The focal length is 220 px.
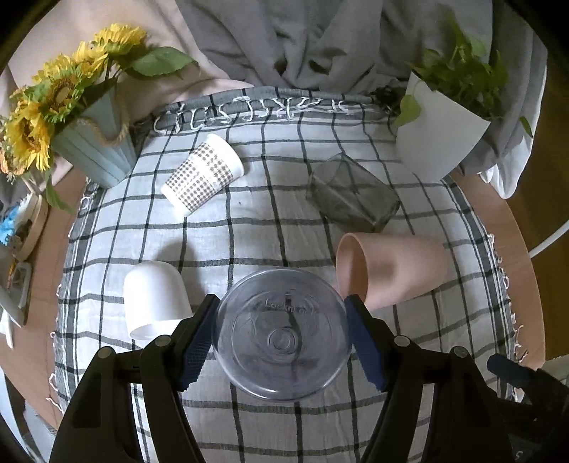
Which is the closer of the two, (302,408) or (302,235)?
(302,408)

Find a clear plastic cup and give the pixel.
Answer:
[280,333]

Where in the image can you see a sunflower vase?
[92,150]

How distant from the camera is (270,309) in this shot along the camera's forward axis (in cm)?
9.3

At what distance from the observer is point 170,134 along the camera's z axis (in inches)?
13.77

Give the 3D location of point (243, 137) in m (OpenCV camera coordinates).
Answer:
(-0.065, -0.175, 0.334)

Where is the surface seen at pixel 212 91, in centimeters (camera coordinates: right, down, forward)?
(-13.4, -29.3, 33.8)

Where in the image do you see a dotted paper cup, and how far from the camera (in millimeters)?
(202, 175), 230 millimeters

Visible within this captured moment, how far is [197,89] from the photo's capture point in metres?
0.331

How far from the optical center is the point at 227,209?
267mm

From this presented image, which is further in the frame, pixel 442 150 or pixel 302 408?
pixel 442 150

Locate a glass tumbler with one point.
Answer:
(352,192)

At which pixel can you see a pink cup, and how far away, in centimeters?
[387,271], 15.9 centimeters

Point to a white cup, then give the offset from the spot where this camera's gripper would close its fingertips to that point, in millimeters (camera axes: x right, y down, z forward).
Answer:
(152, 299), offset (-107, 14, 25)

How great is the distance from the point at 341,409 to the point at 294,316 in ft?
0.521

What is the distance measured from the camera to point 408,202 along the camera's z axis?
0.272 meters

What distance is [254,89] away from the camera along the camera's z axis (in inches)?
13.14

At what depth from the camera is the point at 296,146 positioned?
321mm

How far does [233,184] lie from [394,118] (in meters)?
0.334

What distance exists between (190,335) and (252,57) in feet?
1.300

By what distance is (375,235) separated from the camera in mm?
179

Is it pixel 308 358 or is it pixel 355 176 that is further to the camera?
pixel 355 176

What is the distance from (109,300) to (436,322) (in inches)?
15.85
